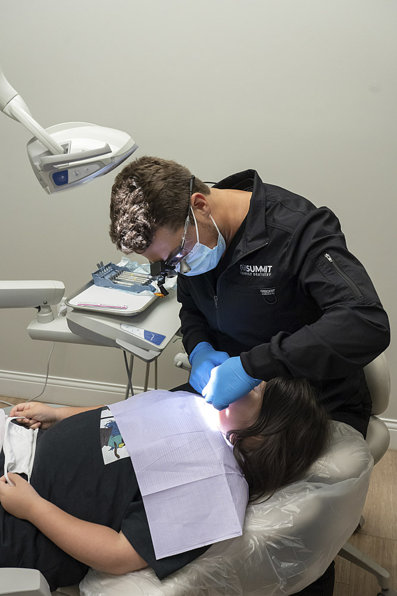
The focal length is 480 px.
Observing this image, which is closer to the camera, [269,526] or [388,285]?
[269,526]

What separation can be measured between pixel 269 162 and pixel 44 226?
109 cm

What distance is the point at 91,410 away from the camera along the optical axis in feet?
4.32

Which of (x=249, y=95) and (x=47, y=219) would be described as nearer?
(x=249, y=95)

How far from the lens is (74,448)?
117 cm

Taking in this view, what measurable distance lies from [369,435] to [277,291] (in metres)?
0.48

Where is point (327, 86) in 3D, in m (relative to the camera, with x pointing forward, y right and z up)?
(1.78, 0.48, 0.79)

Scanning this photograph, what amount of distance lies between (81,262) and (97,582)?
153 centimetres

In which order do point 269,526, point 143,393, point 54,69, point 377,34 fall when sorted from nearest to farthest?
point 269,526 < point 143,393 < point 377,34 < point 54,69

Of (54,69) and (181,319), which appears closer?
(181,319)

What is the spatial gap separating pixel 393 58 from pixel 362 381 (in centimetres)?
118

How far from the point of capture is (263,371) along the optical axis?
44.4 inches

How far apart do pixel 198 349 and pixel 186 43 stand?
3.94 feet

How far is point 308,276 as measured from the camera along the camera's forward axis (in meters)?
1.15

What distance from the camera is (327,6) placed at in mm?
1691

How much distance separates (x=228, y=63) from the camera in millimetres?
1828

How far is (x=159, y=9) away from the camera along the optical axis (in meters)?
1.82

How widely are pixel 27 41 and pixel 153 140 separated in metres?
0.67

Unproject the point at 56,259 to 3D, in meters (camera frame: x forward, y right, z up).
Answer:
(2.32, -0.69, 0.19)

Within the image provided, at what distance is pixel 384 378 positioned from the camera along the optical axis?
1325 mm

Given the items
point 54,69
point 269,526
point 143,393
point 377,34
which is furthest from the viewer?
point 54,69

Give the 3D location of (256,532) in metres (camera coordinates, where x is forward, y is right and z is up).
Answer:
(1.02, 0.12, -0.50)

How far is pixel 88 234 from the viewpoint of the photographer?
2.22 meters
